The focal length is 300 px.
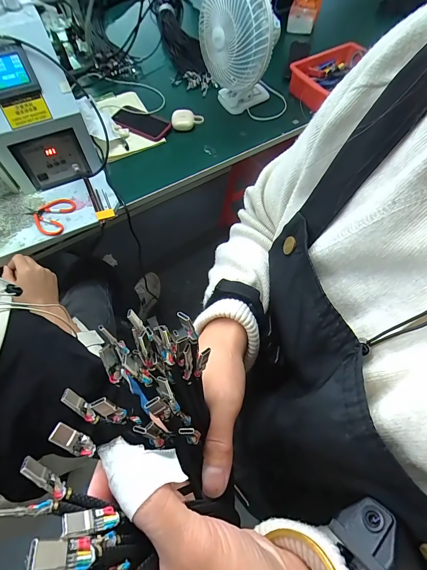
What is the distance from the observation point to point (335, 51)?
84.6cm

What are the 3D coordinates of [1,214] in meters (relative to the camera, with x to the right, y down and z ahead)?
(-0.477, -0.158, 0.674)

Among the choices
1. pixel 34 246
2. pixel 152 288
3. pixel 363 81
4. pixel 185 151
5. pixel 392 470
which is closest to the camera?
pixel 392 470

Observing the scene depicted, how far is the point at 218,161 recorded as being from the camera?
78.2 cm

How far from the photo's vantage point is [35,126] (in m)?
0.600

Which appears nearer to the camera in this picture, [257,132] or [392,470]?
[392,470]

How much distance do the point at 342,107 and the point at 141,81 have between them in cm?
95.3

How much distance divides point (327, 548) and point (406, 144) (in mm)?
225

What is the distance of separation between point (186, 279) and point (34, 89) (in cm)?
101.5

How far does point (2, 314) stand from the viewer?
309 mm

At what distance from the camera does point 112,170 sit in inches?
30.83

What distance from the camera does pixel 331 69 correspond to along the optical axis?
0.851m

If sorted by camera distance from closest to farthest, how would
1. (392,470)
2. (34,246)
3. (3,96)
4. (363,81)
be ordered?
(392,470) → (363,81) → (3,96) → (34,246)

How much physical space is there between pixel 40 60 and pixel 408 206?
2.301ft

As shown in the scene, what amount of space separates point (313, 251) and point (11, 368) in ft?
0.990

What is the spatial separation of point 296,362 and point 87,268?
1.474 meters

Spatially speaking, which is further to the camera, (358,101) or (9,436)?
(9,436)

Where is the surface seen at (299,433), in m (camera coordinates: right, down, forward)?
(0.054, 0.093, 0.188)

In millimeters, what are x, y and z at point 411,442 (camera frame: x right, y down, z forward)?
(90, 72, 137)

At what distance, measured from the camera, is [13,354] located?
29.8 cm

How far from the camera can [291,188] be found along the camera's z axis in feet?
0.910

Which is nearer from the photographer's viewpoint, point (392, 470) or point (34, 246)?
point (392, 470)

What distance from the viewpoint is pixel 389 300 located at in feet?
0.594
